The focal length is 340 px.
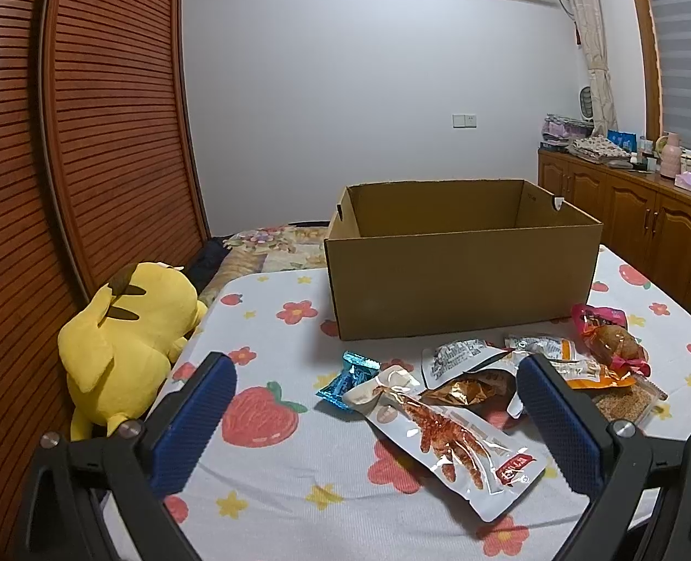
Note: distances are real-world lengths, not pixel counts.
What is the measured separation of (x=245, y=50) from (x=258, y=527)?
2.338 meters

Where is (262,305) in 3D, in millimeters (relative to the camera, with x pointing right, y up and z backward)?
(-117, -36, -466)

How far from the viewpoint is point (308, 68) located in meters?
1.810

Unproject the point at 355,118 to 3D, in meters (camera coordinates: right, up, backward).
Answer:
(0.049, 1.027, -1.969)

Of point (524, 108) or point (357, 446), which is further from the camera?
point (524, 108)

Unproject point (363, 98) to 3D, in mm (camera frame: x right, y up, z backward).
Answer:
(97, 1149, -1907)

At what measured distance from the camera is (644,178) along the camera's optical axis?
1.082m

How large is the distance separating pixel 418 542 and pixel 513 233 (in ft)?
0.916

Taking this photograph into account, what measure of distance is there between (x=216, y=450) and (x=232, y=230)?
2.246m

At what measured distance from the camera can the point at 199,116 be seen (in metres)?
1.935

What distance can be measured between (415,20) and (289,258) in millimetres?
1734

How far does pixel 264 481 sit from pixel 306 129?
2.111 metres

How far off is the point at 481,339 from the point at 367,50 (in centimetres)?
205.9

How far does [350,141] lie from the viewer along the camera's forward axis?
2042 millimetres

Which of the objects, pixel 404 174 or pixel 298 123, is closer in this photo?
pixel 298 123

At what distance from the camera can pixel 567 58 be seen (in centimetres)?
165.3

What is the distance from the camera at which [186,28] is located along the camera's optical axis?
1624 millimetres

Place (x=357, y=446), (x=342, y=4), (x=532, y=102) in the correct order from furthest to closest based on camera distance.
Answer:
(x=532, y=102) → (x=342, y=4) → (x=357, y=446)

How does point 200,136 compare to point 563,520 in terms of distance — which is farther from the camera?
point 200,136

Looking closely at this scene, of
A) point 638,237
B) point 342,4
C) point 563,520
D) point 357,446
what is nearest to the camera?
point 563,520

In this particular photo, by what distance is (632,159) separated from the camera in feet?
4.120

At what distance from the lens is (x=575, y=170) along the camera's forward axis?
5.341 feet

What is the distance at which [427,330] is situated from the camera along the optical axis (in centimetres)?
36.2
